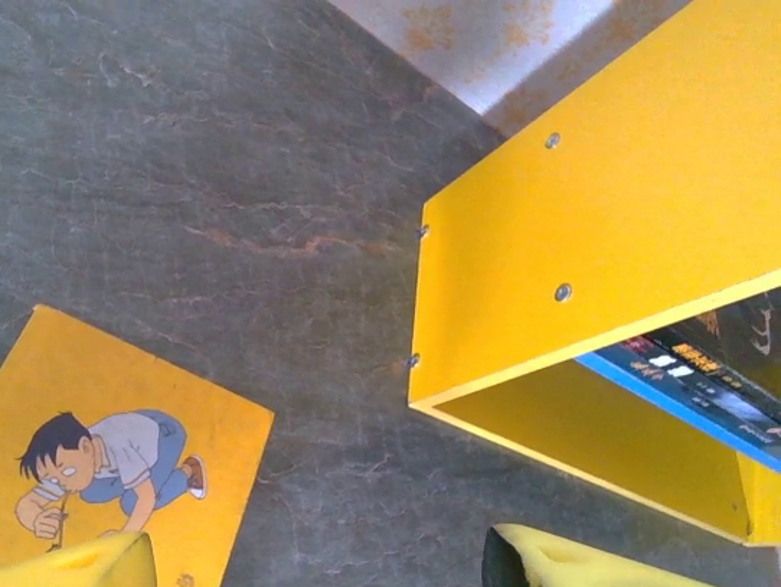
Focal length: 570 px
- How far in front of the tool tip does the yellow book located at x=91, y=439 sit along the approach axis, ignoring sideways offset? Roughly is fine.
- Still 17 cm.
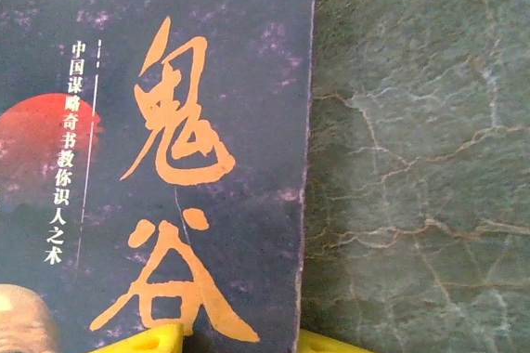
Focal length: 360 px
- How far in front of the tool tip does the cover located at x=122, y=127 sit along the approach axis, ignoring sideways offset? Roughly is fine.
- Still 3 cm.
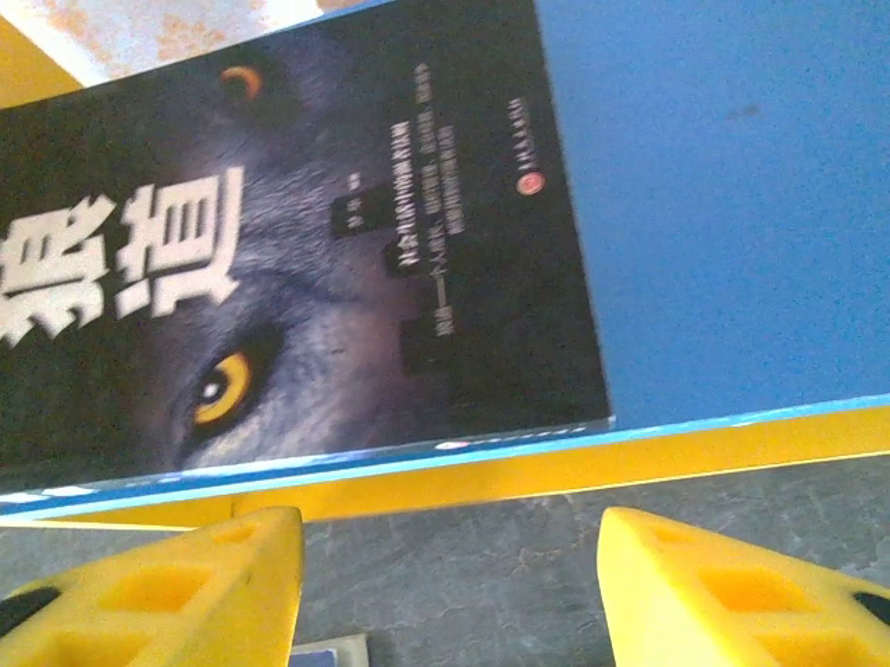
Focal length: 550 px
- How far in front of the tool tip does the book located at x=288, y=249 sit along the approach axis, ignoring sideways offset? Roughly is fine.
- Still 8 cm.
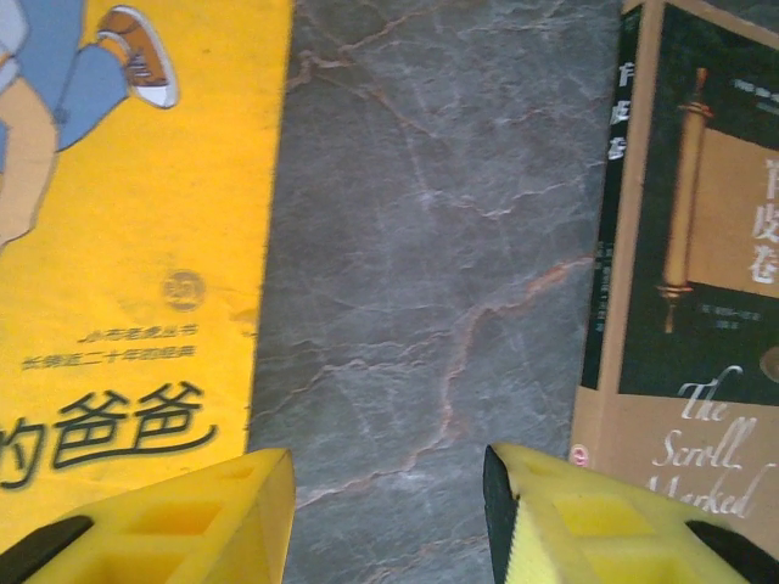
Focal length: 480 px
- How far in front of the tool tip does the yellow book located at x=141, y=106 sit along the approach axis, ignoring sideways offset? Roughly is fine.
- Still 5 cm.
